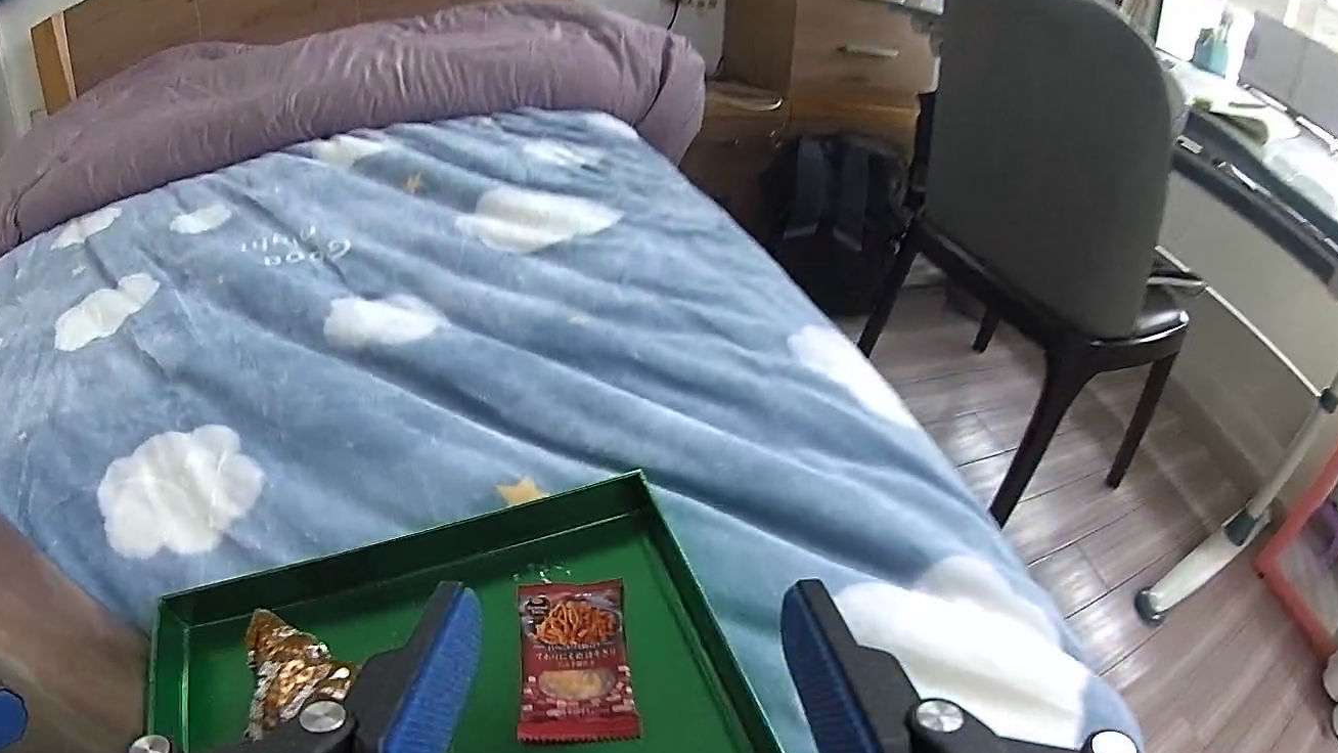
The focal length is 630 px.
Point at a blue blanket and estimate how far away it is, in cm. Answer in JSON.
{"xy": [361, 338], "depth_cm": 48.2}
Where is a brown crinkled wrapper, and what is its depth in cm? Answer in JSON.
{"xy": [293, 665], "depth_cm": 24.9}
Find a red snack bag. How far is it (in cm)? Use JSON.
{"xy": [572, 628], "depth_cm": 30.1}
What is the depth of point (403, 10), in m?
1.265
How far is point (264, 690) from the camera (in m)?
0.237
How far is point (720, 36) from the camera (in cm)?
158.3
